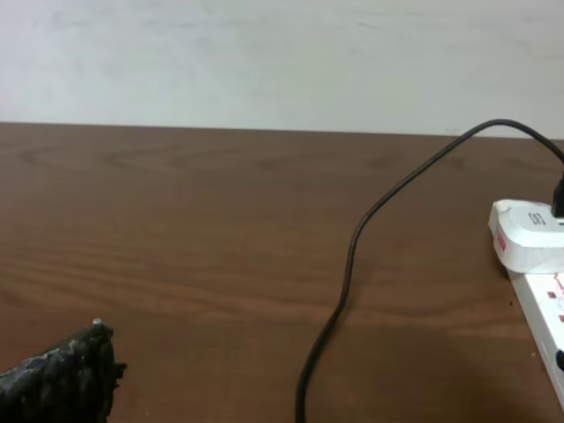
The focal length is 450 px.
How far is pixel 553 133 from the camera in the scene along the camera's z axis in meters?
0.531

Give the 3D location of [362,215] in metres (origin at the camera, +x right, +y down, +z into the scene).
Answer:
(0.078, 0.004, 0.429)

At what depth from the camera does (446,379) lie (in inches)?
10.73

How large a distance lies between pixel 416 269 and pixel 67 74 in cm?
53.4

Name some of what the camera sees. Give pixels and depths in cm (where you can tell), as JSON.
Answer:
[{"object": "charger cable", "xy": [348, 265]}, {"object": "pale wall", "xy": [306, 21], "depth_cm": 52.8}]

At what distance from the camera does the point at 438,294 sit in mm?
333

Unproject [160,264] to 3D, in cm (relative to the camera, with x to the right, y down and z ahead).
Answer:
(-10.1, 4.4, 39.2)

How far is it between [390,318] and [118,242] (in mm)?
252

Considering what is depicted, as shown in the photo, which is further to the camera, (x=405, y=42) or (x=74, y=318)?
(x=405, y=42)

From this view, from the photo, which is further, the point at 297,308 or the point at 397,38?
the point at 397,38

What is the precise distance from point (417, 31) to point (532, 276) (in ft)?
1.072

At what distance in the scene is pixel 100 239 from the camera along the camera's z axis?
428 mm

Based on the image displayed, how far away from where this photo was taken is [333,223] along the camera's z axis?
42.1cm

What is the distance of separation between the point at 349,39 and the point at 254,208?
0.241 m

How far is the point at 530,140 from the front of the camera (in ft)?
1.767

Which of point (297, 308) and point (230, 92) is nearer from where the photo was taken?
point (297, 308)

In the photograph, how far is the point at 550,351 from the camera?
0.876 ft

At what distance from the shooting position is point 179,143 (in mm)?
596
